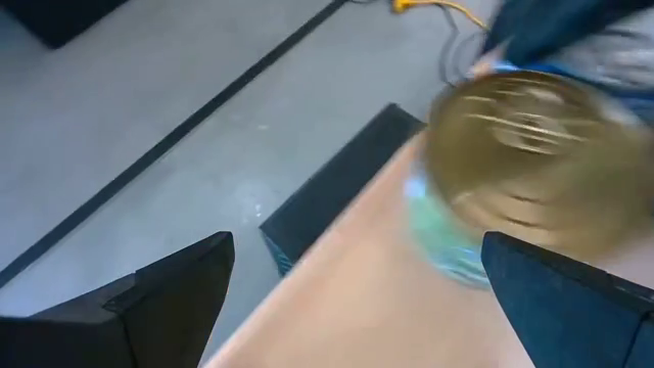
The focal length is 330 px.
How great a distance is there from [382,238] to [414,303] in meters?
0.036

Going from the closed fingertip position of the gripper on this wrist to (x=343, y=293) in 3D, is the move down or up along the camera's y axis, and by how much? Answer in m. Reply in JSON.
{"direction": "down", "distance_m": 0.036}

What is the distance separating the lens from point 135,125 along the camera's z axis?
1.474 meters

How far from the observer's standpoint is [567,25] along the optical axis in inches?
5.87

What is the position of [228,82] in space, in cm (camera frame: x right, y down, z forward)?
(-46.4, -47.8, 150.6)

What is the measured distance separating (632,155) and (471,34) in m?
1.508

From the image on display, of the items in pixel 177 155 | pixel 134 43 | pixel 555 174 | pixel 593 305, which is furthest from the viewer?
pixel 134 43

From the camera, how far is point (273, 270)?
1.104 m

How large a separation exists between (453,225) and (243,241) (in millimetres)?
1111

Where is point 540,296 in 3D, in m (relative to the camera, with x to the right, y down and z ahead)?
(0.052, 0.027, 0.081)

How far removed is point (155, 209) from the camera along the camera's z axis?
50.07 inches

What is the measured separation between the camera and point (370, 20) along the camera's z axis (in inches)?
61.22

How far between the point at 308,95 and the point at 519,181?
135.5 cm

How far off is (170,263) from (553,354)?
0.094 meters

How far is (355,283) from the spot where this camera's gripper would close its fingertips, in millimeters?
71

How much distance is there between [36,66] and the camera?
1740 mm

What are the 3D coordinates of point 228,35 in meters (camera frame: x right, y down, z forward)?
(-0.508, -0.759, 1.644)

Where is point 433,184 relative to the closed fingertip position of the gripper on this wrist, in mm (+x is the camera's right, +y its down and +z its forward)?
(30, -20, 18)

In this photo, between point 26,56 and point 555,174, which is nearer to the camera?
point 555,174

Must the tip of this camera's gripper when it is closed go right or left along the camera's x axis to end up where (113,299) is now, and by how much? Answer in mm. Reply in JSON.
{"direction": "left", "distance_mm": 51}

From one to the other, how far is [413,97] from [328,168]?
2.484 feet

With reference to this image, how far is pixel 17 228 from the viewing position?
1.328 m

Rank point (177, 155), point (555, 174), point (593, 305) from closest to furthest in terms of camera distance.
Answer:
point (593, 305) → point (555, 174) → point (177, 155)

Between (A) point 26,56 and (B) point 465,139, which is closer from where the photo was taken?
(B) point 465,139

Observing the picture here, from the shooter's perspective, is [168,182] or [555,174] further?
[168,182]

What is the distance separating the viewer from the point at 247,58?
1555 millimetres

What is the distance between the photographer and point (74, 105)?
5.191 feet
